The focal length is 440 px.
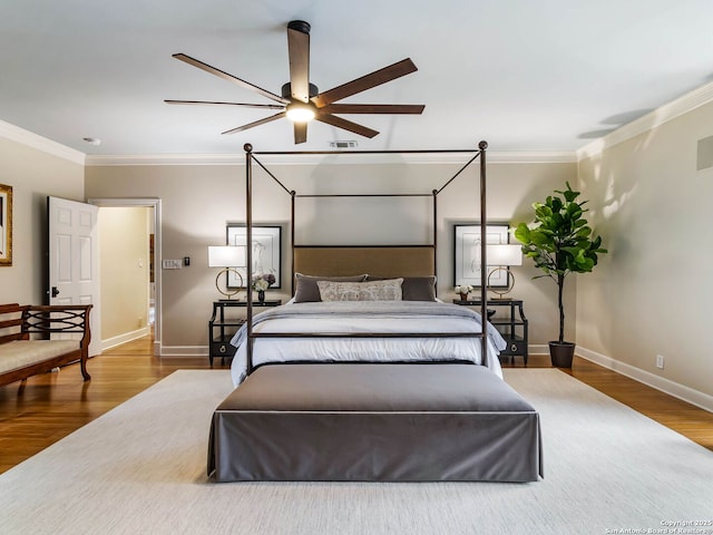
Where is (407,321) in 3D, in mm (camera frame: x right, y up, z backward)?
(385, -410, -3322)

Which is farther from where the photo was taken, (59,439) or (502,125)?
(502,125)

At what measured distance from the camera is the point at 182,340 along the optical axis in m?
5.70

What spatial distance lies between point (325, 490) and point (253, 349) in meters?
1.20

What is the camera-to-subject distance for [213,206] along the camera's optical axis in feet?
18.7

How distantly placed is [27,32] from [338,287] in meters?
3.22

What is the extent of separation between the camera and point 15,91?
11.9 feet

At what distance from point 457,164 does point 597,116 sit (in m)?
1.76

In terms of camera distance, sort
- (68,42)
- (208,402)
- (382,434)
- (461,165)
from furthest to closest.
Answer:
(461,165), (208,402), (68,42), (382,434)

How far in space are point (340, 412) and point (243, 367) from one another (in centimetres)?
110

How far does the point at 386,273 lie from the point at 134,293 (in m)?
4.28

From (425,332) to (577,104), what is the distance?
2.58 m

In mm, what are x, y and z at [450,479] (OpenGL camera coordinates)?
(502, -1132, -2332)

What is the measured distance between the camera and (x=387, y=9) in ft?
8.16

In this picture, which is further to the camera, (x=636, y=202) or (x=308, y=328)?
(x=636, y=202)

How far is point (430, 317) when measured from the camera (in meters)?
3.44

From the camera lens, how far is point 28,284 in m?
4.84

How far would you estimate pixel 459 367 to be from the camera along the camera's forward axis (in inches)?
117

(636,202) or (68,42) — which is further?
(636,202)

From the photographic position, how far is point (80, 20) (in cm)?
258

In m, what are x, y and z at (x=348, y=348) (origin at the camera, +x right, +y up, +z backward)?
(-0.06, -0.58, -3.14)

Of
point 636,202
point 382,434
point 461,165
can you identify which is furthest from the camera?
point 461,165

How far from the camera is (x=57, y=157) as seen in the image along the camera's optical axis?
207 inches
